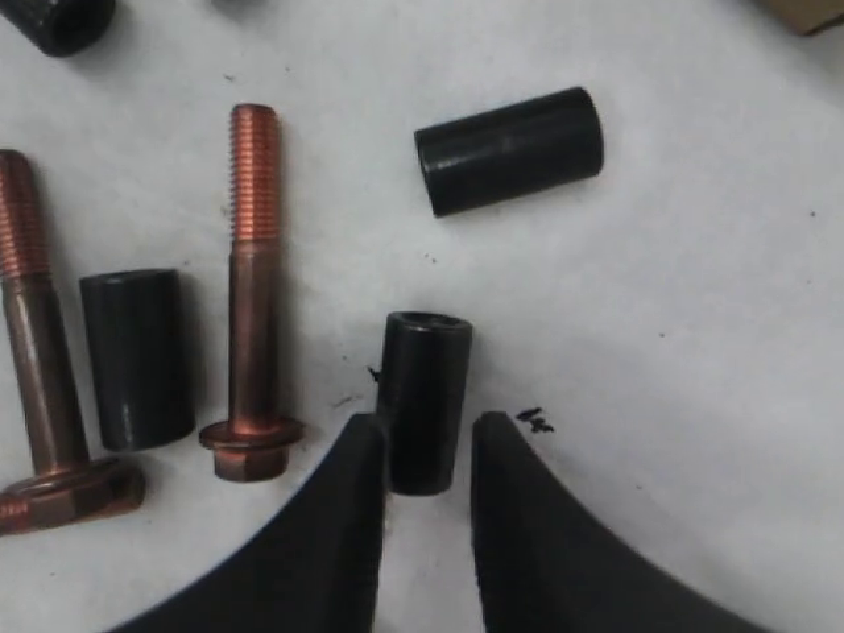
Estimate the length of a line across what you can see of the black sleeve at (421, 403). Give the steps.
Actual span ~ 1.7 cm
Edges: (377, 397), (462, 410)
Span in the image = sqrt((462 - 377)**2 + (410 - 397)**2) = 86 px
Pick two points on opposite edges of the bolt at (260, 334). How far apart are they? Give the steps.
Actual span ~ 7.1 cm
Edges: (246, 481), (281, 133)
Span in the image = sqrt((281 - 246)**2 + (481 - 133)**2) = 350 px
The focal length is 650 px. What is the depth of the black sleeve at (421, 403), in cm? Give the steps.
Depth = focal length * actual span / span in the image = 650 * 1.7 / 86 = 12.8 cm
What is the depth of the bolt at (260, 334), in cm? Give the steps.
Depth = focal length * actual span / span in the image = 650 * 7.1 / 350 = 13.2 cm
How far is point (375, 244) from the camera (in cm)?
14.0
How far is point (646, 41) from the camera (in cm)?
13.8
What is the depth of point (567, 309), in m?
0.14
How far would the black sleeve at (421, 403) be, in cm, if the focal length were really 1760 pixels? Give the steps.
Depth = focal length * actual span / span in the image = 1760 * 1.7 / 86 = 34.8 cm
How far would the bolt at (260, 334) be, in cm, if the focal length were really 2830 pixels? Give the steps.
Depth = focal length * actual span / span in the image = 2830 * 7.1 / 350 = 57.4 cm
